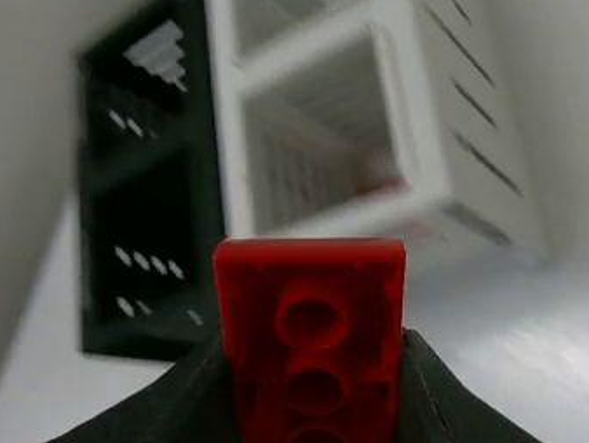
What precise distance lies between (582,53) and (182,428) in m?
0.347

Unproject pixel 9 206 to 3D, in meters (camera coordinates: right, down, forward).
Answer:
(-0.260, -0.013, 0.646)

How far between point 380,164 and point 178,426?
0.319 meters

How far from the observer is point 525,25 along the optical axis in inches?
15.50

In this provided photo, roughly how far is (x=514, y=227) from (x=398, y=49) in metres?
0.096

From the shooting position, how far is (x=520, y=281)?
0.355 m

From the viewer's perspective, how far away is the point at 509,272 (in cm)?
36.0

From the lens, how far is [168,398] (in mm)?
101

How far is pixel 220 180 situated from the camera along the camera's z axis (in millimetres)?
331

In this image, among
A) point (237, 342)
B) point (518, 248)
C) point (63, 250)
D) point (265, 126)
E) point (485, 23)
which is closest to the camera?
point (237, 342)

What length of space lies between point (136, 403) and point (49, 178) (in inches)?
23.78

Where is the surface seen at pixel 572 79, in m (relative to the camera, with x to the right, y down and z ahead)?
(0.152, -0.078, 0.367)

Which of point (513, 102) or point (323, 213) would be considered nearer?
point (323, 213)

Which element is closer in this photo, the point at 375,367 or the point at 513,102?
the point at 375,367

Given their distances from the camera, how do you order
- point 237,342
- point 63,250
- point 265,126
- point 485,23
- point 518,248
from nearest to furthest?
point 237,342 → point 518,248 → point 265,126 → point 485,23 → point 63,250

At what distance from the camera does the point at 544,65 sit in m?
0.380

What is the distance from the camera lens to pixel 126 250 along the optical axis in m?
0.386

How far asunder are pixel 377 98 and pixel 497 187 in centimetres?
7.4

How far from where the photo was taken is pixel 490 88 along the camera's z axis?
34.9cm

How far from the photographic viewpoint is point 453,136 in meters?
0.272

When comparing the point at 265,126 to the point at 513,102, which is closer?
the point at 265,126

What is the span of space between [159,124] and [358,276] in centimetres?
35.0

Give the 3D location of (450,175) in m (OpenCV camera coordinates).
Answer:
(0.059, -0.017, 0.256)
